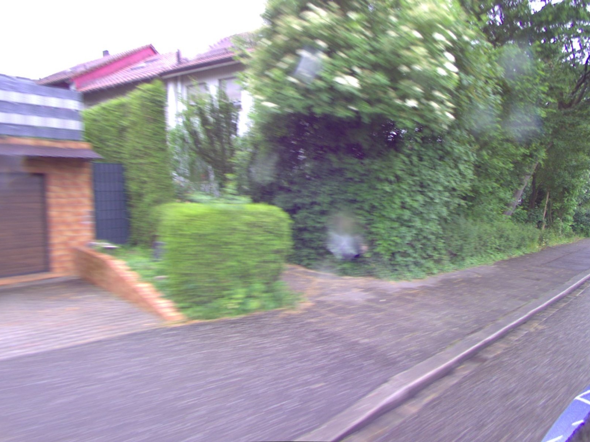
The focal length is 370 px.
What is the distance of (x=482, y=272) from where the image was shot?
837 centimetres

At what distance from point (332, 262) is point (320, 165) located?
6.39 feet

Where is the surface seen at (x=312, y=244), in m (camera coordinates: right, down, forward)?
(0.38, 0.50, 8.06)

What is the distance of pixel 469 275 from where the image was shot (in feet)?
25.9

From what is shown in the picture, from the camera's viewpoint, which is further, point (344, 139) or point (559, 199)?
point (559, 199)

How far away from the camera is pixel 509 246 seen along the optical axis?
1153 cm

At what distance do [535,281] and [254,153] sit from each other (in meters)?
6.80

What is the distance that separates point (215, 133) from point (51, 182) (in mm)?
3971

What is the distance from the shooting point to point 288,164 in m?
7.83

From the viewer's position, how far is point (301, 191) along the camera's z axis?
25.6ft

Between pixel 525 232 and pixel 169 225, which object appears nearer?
pixel 169 225

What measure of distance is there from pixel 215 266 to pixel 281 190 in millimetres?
4023

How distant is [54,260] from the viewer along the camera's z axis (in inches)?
294

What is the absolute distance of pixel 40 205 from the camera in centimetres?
750

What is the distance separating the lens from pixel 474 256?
9774 millimetres

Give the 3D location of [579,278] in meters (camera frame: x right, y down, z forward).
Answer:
(6.41, 1.25, 8.27)

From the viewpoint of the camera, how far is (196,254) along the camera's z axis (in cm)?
441

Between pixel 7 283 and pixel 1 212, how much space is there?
136 centimetres

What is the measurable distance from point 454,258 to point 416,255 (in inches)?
47.5

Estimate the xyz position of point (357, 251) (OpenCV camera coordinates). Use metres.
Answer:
(1.25, 0.57, 7.28)

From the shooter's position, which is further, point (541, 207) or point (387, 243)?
point (541, 207)

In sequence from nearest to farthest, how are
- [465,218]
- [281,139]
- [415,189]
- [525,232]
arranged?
[415,189] → [281,139] → [465,218] → [525,232]

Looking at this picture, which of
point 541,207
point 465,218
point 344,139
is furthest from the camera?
point 541,207
